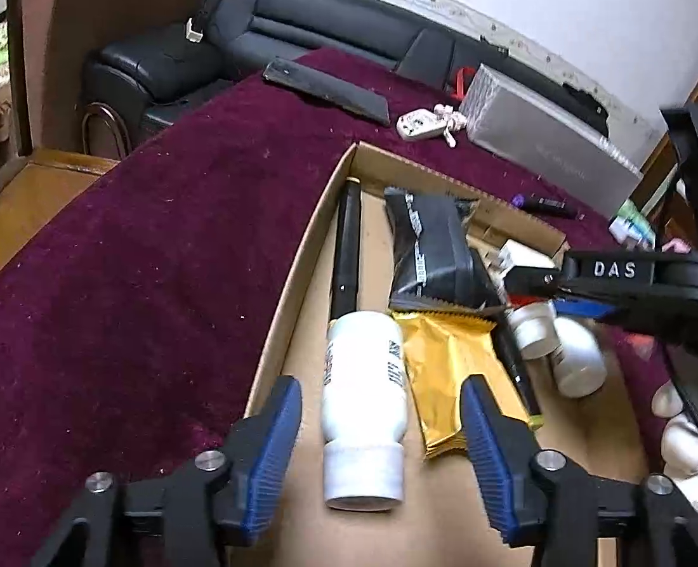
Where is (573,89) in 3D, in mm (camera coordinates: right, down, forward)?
(971, -863, 1349)

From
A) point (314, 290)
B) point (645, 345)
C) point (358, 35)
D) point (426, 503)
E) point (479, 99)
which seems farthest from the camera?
point (358, 35)

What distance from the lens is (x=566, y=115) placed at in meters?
0.589

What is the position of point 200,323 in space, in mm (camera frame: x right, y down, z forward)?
(-66, 17, 164)

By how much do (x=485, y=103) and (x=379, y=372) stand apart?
0.462 m

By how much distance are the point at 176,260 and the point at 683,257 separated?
0.732 feet

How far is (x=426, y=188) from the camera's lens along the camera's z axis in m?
0.287

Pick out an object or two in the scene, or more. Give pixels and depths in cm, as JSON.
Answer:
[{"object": "gold packet", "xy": [451, 384], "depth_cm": 15.3}, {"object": "tall white bottle", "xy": [365, 404], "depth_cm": 13.2}]

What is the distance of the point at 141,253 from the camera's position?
0.572 feet

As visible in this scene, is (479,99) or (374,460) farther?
(479,99)

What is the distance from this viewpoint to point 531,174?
50.6 centimetres

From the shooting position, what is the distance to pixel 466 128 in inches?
20.21

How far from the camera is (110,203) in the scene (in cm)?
18.7

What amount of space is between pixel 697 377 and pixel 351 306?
0.169 m

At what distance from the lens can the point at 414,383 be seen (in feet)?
0.561

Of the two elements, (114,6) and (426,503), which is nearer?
(426,503)

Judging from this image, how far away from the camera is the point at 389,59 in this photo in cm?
127.5

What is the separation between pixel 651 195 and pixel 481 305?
184.5 centimetres
